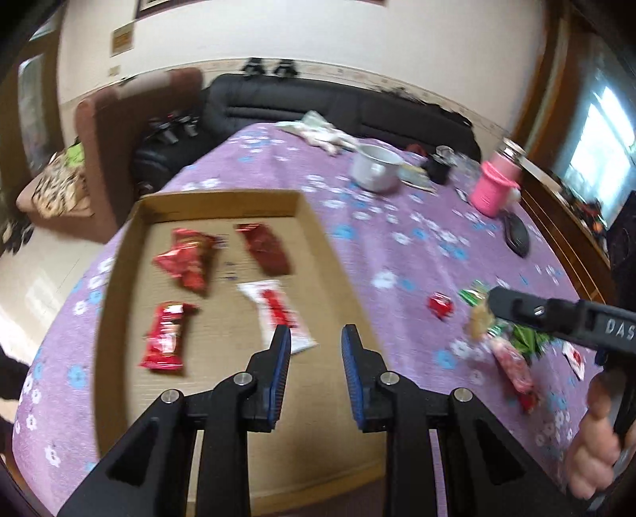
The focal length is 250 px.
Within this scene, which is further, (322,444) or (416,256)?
(416,256)

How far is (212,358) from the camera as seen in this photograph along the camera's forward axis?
17.0 cm

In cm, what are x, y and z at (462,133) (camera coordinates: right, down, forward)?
(96.0, -88.4, 122.0)

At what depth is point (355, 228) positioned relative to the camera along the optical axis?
1.042 feet

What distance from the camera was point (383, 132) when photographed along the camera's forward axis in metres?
1.27

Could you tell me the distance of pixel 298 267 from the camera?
0.837 feet

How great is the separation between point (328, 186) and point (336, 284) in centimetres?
21.9

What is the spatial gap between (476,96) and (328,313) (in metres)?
1.93

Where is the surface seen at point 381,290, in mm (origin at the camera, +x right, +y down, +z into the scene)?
(69, 25, 253)

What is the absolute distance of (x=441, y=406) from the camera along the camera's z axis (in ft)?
0.21

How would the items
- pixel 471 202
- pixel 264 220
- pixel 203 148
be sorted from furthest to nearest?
pixel 203 148, pixel 471 202, pixel 264 220

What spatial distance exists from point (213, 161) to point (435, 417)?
0.47m

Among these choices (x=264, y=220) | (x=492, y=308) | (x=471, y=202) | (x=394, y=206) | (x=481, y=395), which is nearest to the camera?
(x=492, y=308)

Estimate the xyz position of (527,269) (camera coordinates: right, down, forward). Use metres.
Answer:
(0.414, 0.004, 0.347)

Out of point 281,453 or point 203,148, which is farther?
point 203,148

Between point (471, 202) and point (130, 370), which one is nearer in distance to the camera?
point (130, 370)

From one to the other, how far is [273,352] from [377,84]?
68.62 inches

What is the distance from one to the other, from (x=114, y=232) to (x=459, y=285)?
1546 millimetres

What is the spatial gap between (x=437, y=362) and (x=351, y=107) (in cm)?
142.6

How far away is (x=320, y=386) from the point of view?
17.4cm

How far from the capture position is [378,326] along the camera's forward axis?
22.4cm

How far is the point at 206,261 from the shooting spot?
233mm

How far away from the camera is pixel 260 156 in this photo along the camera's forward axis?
427 millimetres
